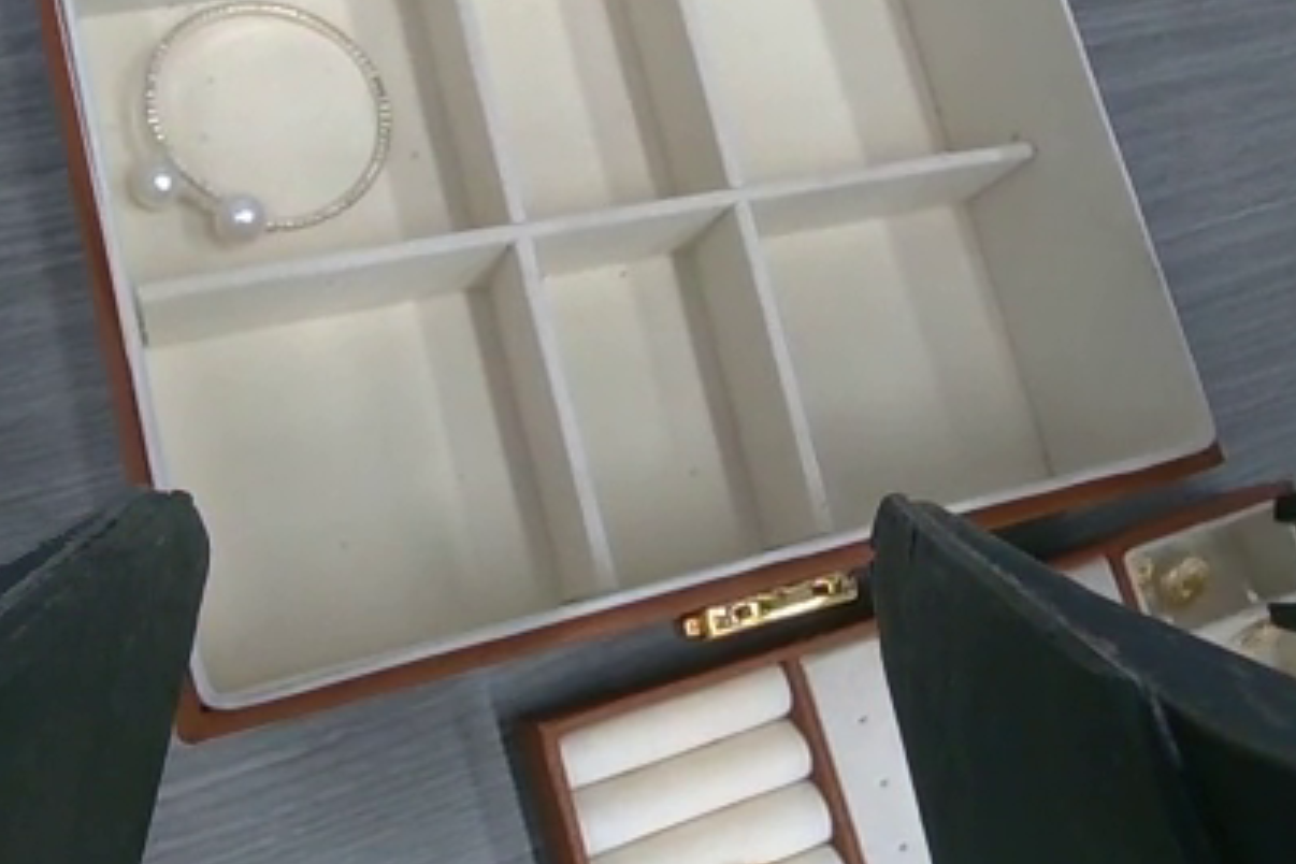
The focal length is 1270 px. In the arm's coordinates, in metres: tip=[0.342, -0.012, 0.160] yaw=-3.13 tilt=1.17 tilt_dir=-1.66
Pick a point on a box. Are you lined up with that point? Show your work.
Box: pixel (746, 236)
Spot straight below the gripper: (392, 620)
Error right in the image ~ 0.073 m
Error up in the image ~ 0.083 m
Image right, in the arm's axes = (cos(yaw), sin(yaw)) = (cos(-3.13), sin(-3.13)) = (-1.000, -0.012)
Image up, in the arm's axes = (-sin(yaw), cos(yaw)) = (0.012, -1.000)
Move = error right * image right + error up * image up = 0.073 * (-1.000, -0.012) + 0.083 * (0.012, -1.000) = (-0.072, -0.084) m
New position = tip + move = (0.342, -0.012) + (-0.072, -0.084) = (0.270, -0.096) m
Length of the move = sqrt((-0.072)**2 + (-0.084)**2) = 0.111 m
Lined up (within 0.02 m)? 0.111 >= 0.02, so no
